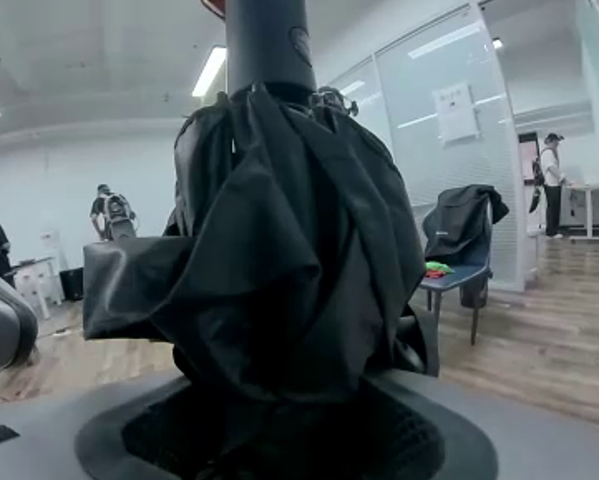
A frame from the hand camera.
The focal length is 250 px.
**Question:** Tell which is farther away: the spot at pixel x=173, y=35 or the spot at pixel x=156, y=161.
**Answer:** the spot at pixel x=156, y=161

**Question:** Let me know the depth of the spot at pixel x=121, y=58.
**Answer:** roughly 9.8 ft

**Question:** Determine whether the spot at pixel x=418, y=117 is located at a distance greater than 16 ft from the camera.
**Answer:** no

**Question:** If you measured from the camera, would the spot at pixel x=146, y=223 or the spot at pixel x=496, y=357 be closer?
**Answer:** the spot at pixel x=496, y=357

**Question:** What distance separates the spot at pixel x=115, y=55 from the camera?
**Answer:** roughly 9.4 ft

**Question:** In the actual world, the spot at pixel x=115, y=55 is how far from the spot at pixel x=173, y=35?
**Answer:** roughly 3.4 ft

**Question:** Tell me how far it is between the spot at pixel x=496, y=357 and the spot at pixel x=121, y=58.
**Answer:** roughly 18.5 ft

